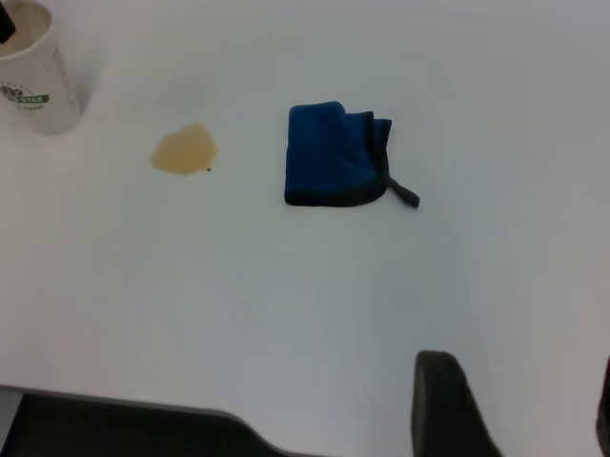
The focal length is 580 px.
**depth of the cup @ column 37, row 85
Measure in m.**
roughly 0.565 metres

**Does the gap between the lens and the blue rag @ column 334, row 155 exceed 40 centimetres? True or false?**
true

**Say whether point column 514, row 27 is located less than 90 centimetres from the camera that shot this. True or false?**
true

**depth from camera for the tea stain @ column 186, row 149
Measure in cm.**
roughly 61.4 centimetres

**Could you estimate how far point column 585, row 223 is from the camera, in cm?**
roughly 55.4 centimetres

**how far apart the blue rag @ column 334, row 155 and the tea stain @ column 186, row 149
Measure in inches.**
roughly 6.2 inches

